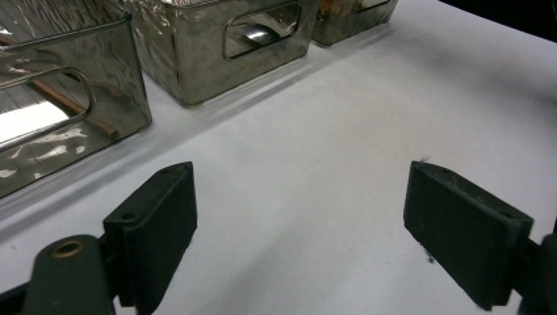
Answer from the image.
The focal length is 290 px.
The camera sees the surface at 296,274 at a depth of 0.148 m.
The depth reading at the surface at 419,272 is 0.158 m.
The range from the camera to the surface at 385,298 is 0.146 m.
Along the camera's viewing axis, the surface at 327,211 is 0.176 m out.
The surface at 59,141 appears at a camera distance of 0.155 m.
